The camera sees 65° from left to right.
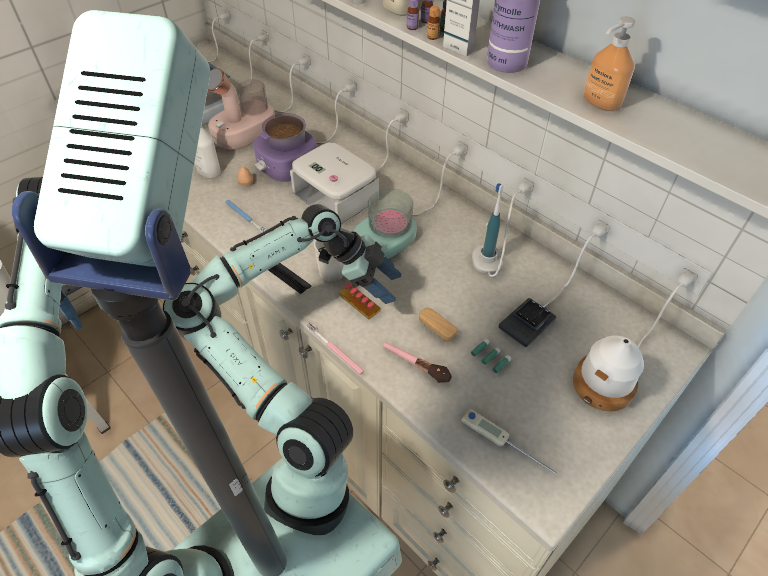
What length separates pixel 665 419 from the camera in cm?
157.7

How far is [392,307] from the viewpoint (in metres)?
1.400

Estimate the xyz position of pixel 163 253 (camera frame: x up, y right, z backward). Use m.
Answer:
(0.030, -0.189, -0.518)

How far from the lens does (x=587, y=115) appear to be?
3.520 ft

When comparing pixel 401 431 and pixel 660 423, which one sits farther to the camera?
pixel 660 423

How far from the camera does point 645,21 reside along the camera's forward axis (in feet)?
3.505

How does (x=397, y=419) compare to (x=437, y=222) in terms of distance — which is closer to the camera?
(x=397, y=419)

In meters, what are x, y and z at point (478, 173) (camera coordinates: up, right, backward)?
(0.301, 0.249, -1.588)

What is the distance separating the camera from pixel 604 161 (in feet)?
4.216

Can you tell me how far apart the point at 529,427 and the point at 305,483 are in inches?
18.02

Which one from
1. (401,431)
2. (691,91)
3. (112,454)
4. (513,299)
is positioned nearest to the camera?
(691,91)

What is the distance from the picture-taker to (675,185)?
1195 mm

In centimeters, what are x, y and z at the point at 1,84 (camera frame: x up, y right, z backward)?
(61.6, -115.7, -182.6)

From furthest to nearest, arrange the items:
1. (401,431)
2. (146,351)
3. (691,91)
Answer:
(401,431), (691,91), (146,351)

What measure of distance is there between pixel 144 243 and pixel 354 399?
982 mm

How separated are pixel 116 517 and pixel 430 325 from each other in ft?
2.383

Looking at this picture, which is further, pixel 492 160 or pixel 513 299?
pixel 492 160

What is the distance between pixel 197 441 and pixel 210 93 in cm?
138.9

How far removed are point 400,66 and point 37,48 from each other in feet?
3.743

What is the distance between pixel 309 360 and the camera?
4.986 ft

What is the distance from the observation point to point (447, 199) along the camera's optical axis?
1651 mm

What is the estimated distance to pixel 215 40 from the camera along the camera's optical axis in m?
2.069

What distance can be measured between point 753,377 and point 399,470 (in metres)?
0.815
